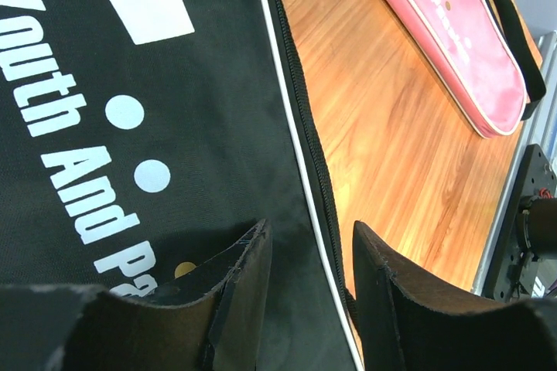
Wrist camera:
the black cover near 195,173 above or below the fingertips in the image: Above
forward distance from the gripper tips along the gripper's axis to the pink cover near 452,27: 8.5 inches
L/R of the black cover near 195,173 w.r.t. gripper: Left
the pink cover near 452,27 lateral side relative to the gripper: Right
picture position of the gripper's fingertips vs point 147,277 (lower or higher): Higher
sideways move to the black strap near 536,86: Right 10.0 inches
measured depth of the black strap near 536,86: 14.8 inches
